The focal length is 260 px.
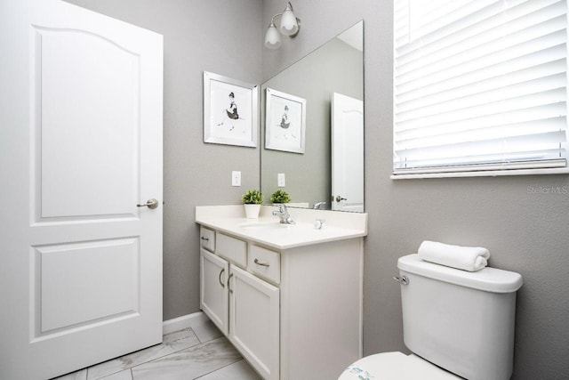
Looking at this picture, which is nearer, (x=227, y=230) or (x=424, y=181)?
(x=424, y=181)

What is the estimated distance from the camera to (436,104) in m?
1.05

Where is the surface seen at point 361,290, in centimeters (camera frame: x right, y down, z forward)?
(40, 52, 131)

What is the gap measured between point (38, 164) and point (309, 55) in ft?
5.35

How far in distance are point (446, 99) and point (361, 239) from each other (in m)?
0.73

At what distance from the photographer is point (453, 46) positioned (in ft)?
3.26

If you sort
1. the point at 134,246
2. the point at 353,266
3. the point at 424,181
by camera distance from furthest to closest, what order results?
1. the point at 134,246
2. the point at 353,266
3. the point at 424,181

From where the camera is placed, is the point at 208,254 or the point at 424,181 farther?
the point at 208,254

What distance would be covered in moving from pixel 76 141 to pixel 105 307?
921mm

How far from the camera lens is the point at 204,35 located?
1873 mm

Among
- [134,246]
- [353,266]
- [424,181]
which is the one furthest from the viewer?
[134,246]

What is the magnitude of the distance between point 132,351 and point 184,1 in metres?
2.30

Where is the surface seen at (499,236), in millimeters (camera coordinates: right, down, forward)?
(752, 162, 895)

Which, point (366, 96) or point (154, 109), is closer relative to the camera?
point (366, 96)

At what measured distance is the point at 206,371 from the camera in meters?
1.37

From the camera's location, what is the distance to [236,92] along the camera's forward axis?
6.55ft

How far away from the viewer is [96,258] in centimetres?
141

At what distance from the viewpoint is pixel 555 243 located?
79 centimetres

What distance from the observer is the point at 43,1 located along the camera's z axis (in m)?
1.27

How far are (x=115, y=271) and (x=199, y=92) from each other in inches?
50.7

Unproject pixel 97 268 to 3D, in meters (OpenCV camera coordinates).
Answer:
(-1.03, 0.43, 1.41)

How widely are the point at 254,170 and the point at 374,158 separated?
1090mm

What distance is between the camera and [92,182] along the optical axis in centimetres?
140
